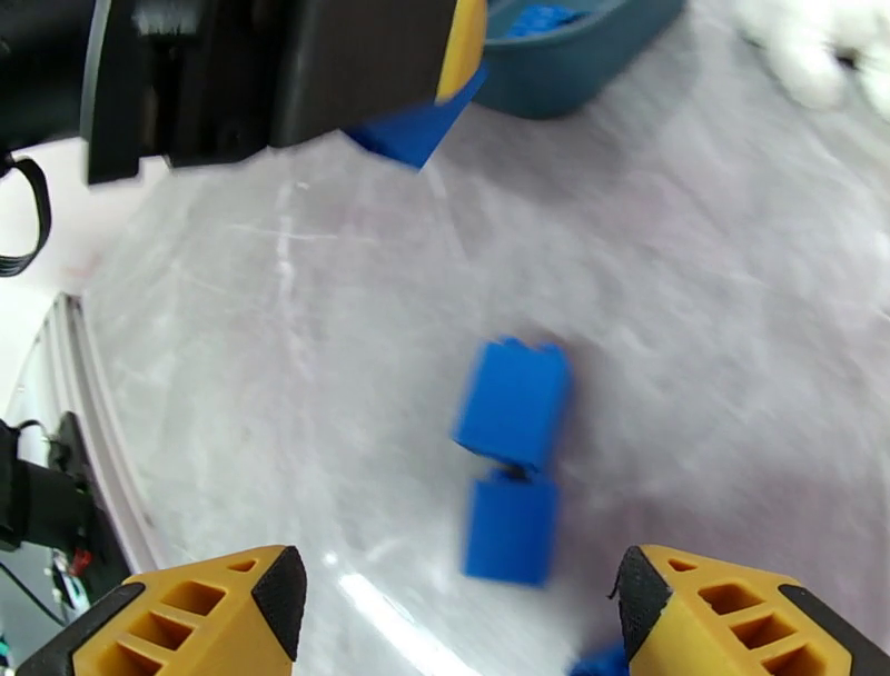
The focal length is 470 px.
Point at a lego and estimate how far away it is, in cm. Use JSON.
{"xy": [597, 660], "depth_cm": 12.3}
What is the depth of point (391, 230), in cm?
24.8
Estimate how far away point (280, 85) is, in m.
0.072
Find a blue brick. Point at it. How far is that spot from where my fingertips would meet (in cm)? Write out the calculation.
Where the fingertips would meet: pixel (466, 573), depth ≈ 9.0 cm
Blue brick: pixel (517, 390), depth ≈ 15.9 cm
Ahead = object depth - fingertip depth = 15.9 - 9.0 = 6.9 cm
Right of the fingertips ≈ 1.9 cm
Down from the fingertips ≈ -3.2 cm
Distance = √(ahead² + right² + down²) = √(6.9² + 1.9² + (-3.2)²) = 7.8 cm
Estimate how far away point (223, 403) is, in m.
0.241
